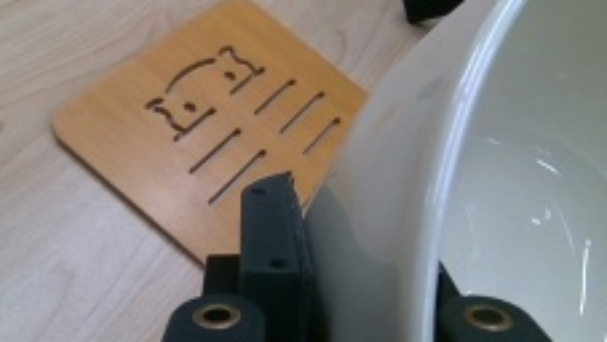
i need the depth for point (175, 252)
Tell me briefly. Looks like 221 mm.
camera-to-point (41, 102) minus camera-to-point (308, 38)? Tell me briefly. Looks like -91 mm.
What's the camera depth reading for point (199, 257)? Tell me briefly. The depth is 221 mm.
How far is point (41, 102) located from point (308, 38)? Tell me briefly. Estimated: 150 mm.
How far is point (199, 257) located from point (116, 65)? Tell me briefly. Estimated: 101 mm.
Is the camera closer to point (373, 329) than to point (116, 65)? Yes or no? Yes
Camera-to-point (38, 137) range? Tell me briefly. About 225 mm from the camera.
